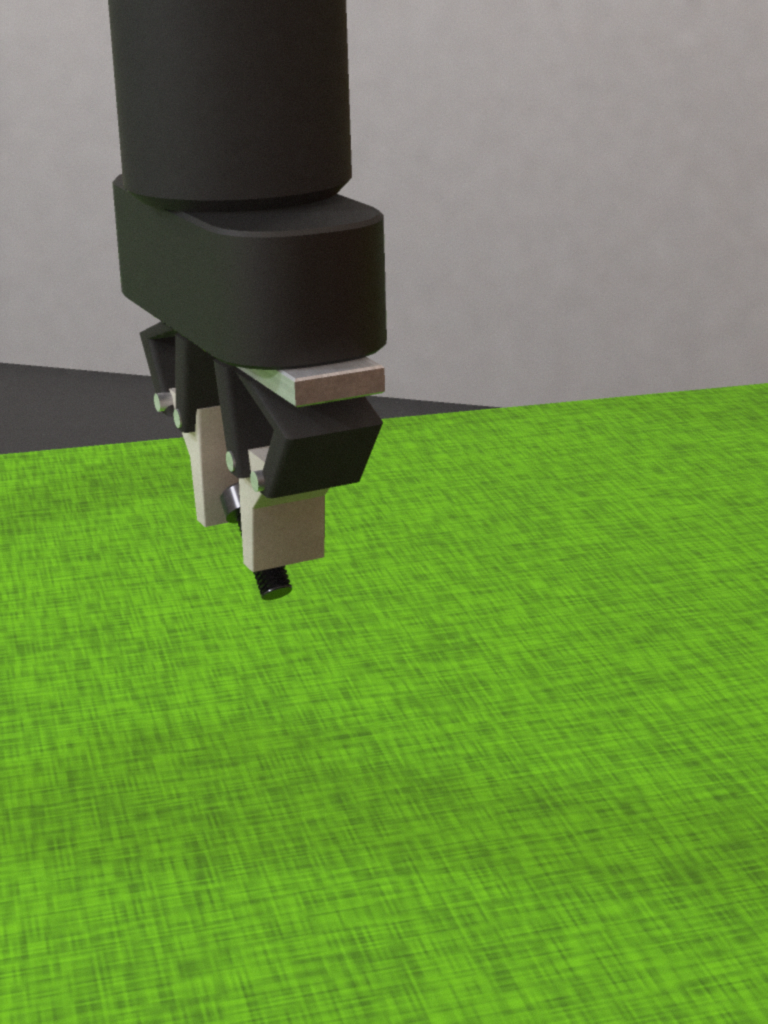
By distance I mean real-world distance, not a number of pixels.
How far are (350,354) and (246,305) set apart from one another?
0.94 inches

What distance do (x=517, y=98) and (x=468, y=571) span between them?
2.990 metres

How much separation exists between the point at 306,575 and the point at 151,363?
36.7cm

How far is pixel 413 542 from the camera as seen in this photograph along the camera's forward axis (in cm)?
80.7

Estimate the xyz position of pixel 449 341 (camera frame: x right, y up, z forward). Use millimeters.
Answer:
(154, 400, 3852)

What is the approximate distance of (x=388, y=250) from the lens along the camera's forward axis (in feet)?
12.510

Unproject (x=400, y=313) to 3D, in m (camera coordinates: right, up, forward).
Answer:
(0.039, 0.467, 3.861)

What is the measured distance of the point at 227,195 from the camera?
13.33 inches

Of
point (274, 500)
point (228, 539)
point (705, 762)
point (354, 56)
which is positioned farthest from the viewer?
point (354, 56)

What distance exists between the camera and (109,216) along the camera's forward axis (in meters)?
3.982

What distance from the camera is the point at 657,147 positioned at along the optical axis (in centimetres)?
355.6

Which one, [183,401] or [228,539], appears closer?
[183,401]

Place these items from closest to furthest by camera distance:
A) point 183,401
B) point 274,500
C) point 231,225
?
1. point 231,225
2. point 274,500
3. point 183,401

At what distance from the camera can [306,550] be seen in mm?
377

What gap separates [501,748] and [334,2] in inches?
13.69

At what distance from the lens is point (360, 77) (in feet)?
12.087

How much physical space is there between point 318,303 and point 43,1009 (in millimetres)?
258

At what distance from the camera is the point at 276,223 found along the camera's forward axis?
0.330 meters

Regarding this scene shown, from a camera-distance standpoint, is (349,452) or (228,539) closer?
(349,452)

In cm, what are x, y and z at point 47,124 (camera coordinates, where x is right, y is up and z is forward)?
(-80.8, 93.0, 394.0)

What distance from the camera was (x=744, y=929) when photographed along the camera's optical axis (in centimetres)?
51.8

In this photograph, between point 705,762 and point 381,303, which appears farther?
point 705,762

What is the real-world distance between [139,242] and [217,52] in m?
0.059
